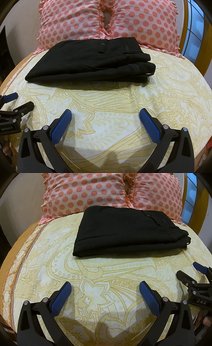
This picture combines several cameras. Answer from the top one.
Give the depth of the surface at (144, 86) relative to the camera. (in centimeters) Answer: 14.5 centimeters
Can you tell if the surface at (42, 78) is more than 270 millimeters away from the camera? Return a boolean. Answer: false
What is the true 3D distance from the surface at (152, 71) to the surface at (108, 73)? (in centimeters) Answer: 8.3 centimeters
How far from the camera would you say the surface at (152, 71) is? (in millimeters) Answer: 132 millimeters
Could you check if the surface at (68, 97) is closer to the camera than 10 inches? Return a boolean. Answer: true
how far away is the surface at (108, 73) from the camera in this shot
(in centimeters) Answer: 12.5 centimeters
